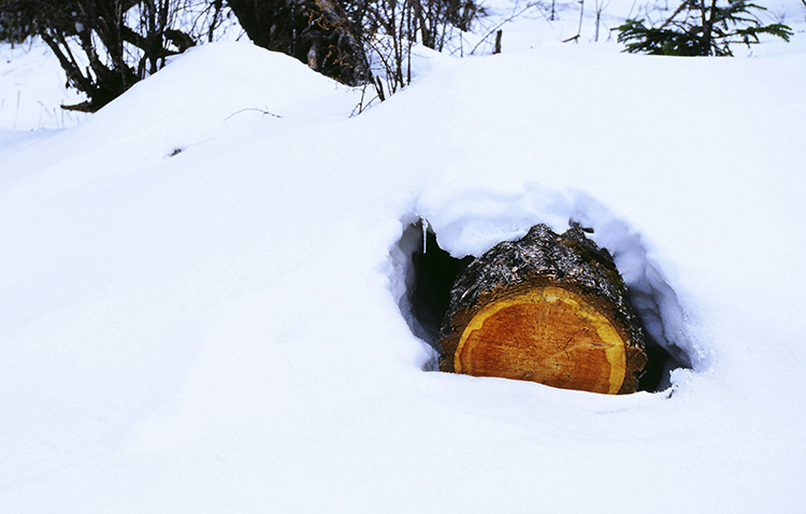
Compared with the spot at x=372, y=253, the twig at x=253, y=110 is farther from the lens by 38.4 inches.
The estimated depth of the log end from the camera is 43.4 inches.
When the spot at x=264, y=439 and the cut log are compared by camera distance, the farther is the cut log.
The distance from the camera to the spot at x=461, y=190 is 47.3 inches.
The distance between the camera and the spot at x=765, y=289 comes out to 41.3 inches.
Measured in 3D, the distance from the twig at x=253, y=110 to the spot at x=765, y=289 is 67.4 inches.
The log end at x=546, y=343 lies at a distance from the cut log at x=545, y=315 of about 2.3 inches.
